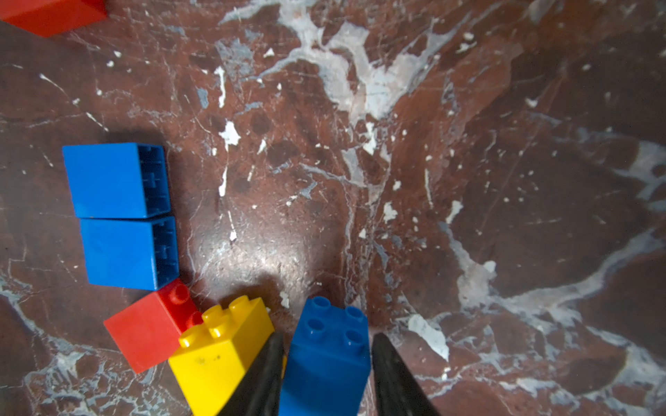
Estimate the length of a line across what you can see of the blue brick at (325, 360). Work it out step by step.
Physical size ≈ 3.0 cm
Endpoints: (288, 353), (370, 370)
Size in pixels = √((370 - 288)² + (370 - 353)²) = 84 px
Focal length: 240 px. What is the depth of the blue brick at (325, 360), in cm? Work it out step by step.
Distance from the camera = focal length · physical size / size in pixels = 240 · 3.0 / 84 = 8.6 cm
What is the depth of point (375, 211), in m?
0.109
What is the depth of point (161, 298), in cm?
11.5
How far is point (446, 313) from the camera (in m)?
0.113
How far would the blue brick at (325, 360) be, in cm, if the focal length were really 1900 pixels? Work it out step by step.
Distance from the camera = focal length · physical size / size in pixels = 1900 · 3.0 / 84 = 67.9 cm
